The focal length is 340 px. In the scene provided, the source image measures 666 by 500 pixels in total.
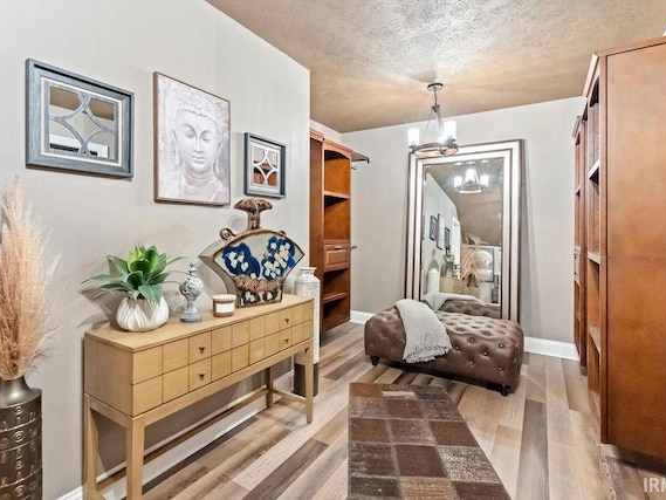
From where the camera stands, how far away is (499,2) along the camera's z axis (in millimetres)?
1971

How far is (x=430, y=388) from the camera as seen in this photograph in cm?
272

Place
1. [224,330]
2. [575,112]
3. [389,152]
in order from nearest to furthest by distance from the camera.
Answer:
[224,330], [575,112], [389,152]

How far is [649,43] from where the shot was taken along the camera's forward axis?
1655mm

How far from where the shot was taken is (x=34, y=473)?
1.17 m

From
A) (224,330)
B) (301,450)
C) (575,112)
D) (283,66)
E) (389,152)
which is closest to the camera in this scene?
(224,330)

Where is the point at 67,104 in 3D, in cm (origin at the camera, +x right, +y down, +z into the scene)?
(-109, -60, 137)

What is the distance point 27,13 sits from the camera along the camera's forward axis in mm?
1270

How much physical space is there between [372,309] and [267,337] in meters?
2.84

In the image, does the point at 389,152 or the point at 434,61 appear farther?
the point at 389,152

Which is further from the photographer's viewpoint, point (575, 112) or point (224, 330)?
point (575, 112)

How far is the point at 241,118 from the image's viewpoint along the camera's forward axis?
2188mm

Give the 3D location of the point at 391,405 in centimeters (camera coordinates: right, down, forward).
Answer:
(41, 110, 242)

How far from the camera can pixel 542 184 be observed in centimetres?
359

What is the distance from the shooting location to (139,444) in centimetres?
129

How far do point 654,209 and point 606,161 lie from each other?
309mm

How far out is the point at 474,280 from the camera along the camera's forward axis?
12.3ft

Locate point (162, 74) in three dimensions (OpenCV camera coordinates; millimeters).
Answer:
(-868, -891, 1709)

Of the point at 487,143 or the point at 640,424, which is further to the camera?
the point at 487,143

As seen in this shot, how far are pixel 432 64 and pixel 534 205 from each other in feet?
6.23

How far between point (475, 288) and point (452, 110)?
197cm

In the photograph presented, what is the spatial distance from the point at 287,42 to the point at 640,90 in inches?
80.7

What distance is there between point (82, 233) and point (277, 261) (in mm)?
1013
